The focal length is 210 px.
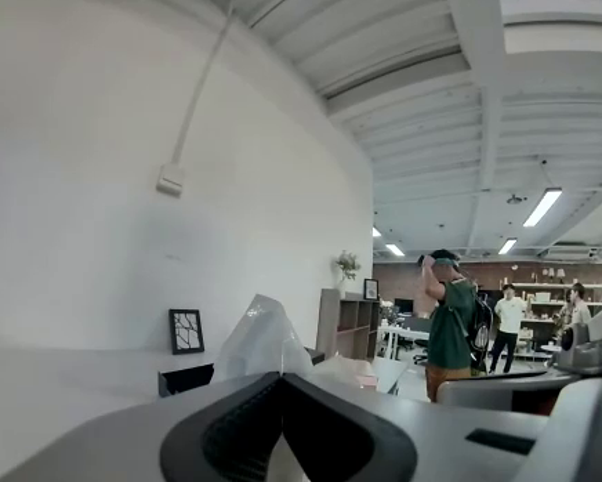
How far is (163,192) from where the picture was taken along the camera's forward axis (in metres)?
0.62

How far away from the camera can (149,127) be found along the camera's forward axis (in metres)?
0.59

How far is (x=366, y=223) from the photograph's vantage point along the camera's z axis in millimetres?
2075

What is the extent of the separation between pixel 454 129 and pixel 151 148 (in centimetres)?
245.7

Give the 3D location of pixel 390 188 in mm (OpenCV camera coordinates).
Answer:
(1343, -811, 3087)

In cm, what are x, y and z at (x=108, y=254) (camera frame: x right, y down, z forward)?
(-55.7, 2.1, 46.5)

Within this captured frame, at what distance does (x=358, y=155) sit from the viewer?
82.71 inches

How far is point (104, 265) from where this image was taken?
451mm

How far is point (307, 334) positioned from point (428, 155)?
2396 mm

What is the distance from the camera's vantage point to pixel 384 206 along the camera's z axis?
12.113ft

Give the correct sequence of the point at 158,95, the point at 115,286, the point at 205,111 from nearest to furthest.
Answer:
1. the point at 115,286
2. the point at 158,95
3. the point at 205,111

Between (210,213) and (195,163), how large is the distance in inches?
7.88

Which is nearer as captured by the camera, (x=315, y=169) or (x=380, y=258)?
(x=315, y=169)

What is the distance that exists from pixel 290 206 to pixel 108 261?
34.58 inches

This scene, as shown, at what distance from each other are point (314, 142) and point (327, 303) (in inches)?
42.66

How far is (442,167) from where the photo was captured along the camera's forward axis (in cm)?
239.9

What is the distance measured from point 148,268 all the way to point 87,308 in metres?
0.22

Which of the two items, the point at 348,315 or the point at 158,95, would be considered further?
the point at 348,315

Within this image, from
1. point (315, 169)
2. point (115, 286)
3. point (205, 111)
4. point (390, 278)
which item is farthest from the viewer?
point (390, 278)

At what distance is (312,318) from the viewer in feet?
3.99

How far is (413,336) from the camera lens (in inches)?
127.92

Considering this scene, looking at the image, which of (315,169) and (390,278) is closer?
(315,169)

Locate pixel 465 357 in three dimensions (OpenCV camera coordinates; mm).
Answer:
(1171, 752, 1124)
